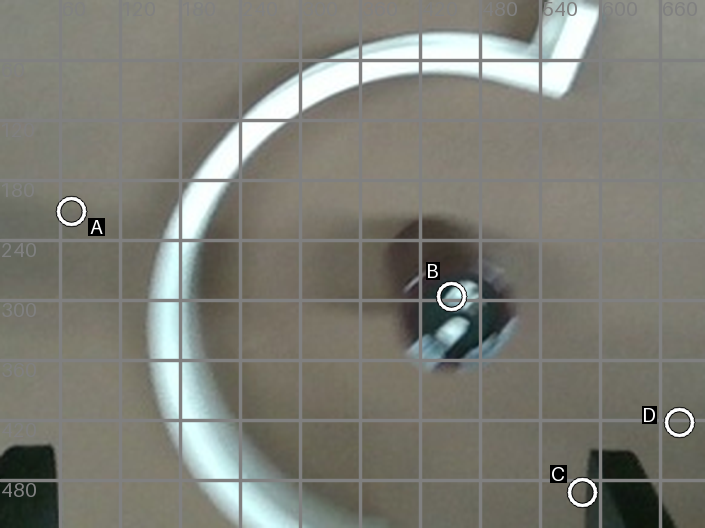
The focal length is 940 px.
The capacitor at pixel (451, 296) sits 233 mm from the camera.
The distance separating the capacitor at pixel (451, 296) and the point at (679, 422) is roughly 110 mm.
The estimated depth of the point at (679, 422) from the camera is 299 mm.
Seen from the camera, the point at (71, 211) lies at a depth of 274 mm.
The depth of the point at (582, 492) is 304 mm.
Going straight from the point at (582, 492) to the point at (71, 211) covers 179 mm.
